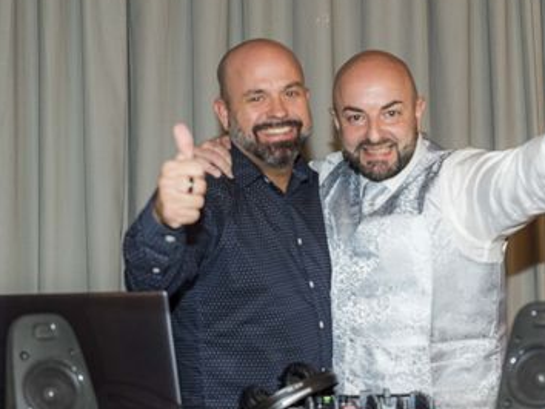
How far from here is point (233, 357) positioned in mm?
2554

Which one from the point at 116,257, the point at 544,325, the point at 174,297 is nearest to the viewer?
the point at 544,325

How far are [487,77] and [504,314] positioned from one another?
89 centimetres

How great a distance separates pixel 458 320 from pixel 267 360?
1.47 ft

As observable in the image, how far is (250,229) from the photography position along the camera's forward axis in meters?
2.64

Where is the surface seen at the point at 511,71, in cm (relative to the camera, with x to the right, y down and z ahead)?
(69, -39, 329)

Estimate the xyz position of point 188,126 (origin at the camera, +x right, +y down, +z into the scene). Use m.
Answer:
(-0.24, -0.22, 3.31)

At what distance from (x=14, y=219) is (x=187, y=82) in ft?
2.05

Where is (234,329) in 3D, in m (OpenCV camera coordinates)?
(-0.08, 0.28, 2.56)

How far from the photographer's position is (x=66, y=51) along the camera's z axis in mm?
3301

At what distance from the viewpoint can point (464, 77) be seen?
3.27 meters

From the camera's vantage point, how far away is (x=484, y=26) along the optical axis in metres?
3.35

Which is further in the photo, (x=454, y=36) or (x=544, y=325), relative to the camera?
(x=454, y=36)

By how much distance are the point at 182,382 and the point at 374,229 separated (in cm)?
56

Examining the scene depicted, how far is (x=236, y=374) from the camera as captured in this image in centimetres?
255

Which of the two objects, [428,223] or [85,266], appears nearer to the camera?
[428,223]

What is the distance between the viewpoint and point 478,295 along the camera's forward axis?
262 centimetres

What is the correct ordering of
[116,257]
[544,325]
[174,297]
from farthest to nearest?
[116,257], [174,297], [544,325]

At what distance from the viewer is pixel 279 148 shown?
2.67m

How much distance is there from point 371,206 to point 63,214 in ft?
3.32

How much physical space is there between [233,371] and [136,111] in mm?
1017

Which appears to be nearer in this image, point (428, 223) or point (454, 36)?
point (428, 223)

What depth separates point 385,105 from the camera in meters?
2.64
